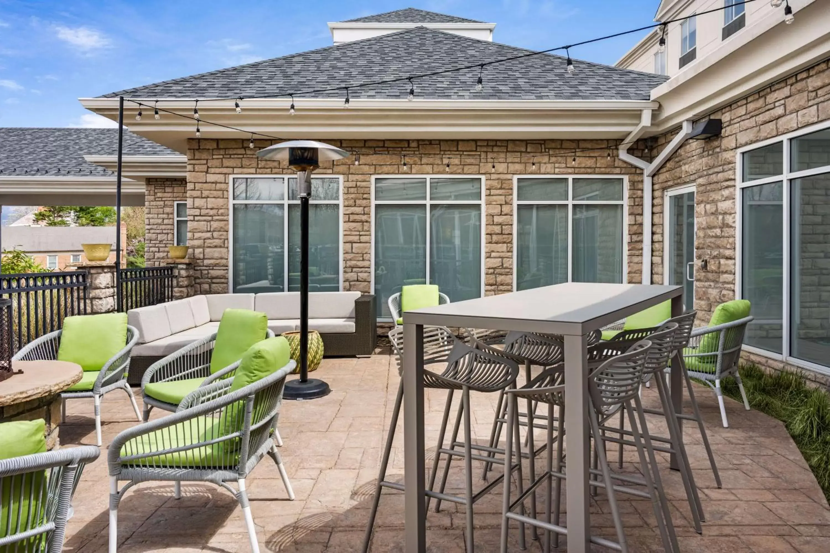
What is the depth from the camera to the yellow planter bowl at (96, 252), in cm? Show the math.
Edges: (81, 245), (111, 245)
True span parallel to the image plane ≈ 31.0 cm
Span in the image = 111 - 81 = 30 px
Focal length ≈ 600 px
Depth = focal length * true span / span in the image = 600 * 31.0 / 30 = 620.0 cm
